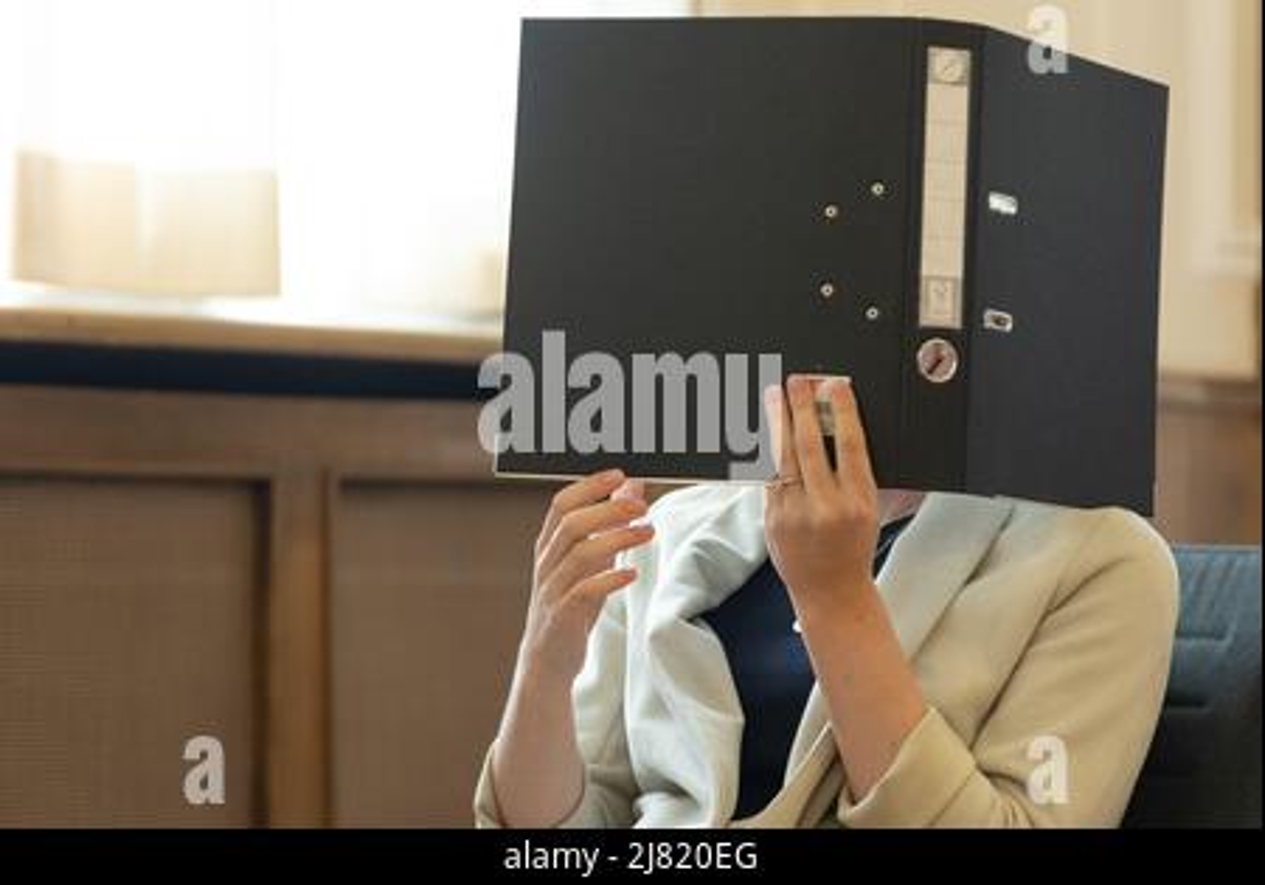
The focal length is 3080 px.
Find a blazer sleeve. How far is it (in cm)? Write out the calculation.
Pixel: (1052, 706)
Opposite edges: (943, 824), (1173, 566)
Size in pixels = sqrt((1173 - 943)^2 + (824 - 566)^2) = 346 px
Physical size: about 24.4 cm
Depth = focal length * physical size / size in pixels = 3080 * 24.4 / 346 = 217.2 cm
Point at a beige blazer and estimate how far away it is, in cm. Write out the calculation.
Pixel: (971, 644)
Opposite edges: (487, 757), (1168, 644)
Size in pixels = sqrt((1168 - 487)^2 + (757 - 644)^2) = 690 px
Physical size: about 49.3 cm
Depth = focal length * physical size / size in pixels = 3080 * 49.3 / 690 = 220.1 cm
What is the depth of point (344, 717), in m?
2.915
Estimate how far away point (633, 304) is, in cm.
214.0
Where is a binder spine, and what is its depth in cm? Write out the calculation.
Pixel: (940, 259)
Opposite edges: (934, 484), (945, 29)
Size in pixels = sqrt((945 - 934)^2 + (484 - 29)^2) = 455 px
Physical size: about 30.9 cm
Depth = focal length * physical size / size in pixels = 3080 * 30.9 / 455 = 209.2 cm
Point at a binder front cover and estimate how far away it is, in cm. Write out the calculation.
Pixel: (706, 228)
Opposite edges: (605, 464), (796, 21)
Size in pixels = sqrt((796 - 605)^2 + (464 - 21)^2) = 482 px
Physical size: about 33.5 cm
Depth = focal length * physical size / size in pixels = 3080 * 33.5 / 482 = 214.1 cm
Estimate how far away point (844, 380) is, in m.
2.090
